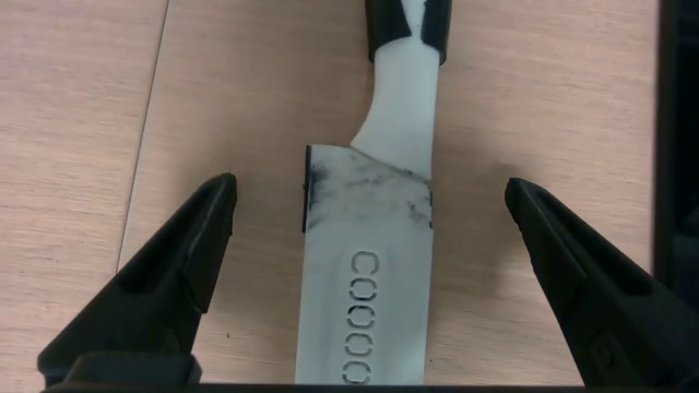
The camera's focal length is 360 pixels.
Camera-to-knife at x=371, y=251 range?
Roughly 4.6in.
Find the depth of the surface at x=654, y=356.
Roughly 2.7in.
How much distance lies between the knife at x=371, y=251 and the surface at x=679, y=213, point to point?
Roughly 5.0in.
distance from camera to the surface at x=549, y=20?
Roughly 5.7in.
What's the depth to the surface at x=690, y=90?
Roughly 5.6in.
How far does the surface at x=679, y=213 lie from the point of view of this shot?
Roughly 5.5in.
